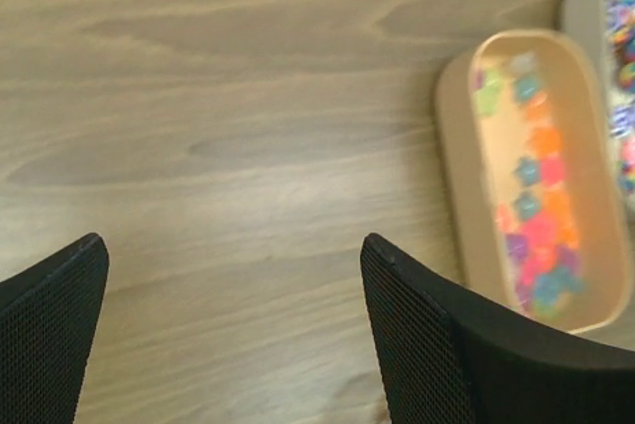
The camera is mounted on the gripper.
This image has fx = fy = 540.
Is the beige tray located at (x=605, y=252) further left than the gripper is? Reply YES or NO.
NO
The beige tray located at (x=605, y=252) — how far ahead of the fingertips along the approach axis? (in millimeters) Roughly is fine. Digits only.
108
